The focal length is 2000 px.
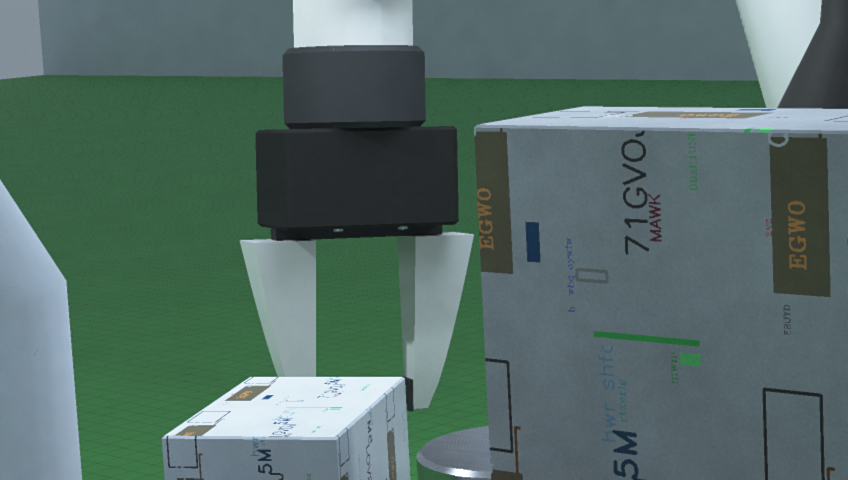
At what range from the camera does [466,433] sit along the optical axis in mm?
835

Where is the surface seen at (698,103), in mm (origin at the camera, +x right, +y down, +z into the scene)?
(516, -257, 3760)

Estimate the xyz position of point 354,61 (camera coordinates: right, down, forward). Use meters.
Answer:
(-0.034, -0.087, 0.978)

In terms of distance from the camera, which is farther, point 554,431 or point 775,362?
point 554,431

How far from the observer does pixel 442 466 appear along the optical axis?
2.576ft

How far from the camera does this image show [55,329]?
0.538 meters

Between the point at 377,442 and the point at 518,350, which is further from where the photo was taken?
the point at 377,442

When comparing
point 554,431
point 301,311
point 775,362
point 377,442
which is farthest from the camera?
point 301,311

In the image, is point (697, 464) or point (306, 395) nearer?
point (697, 464)

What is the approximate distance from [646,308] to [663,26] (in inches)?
153.62

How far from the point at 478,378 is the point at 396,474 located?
768mm

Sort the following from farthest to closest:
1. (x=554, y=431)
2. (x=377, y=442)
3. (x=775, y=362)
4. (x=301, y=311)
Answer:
(x=301, y=311)
(x=377, y=442)
(x=554, y=431)
(x=775, y=362)

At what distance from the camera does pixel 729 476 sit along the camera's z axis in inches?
21.30

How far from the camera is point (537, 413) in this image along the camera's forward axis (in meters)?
0.578

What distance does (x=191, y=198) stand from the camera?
2.692m

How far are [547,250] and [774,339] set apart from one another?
0.243 feet

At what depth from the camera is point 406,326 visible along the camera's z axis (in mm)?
1033

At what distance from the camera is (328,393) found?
0.710 metres

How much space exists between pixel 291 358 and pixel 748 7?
308mm

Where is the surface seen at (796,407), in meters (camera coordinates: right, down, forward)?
(0.098, 0.044, 0.525)

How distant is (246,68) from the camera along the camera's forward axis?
5.342 meters

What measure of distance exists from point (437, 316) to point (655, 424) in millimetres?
474

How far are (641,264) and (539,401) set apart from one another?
5.6 cm
